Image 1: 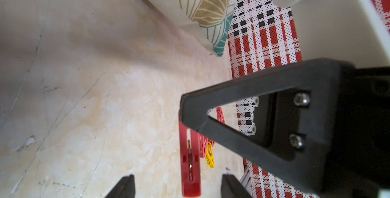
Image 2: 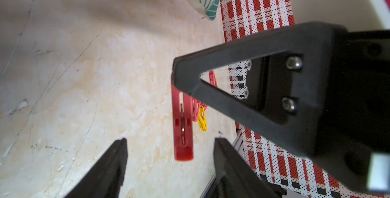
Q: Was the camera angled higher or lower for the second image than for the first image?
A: Lower.
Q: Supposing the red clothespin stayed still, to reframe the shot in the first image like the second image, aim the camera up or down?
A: Down.
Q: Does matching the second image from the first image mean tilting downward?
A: Yes.
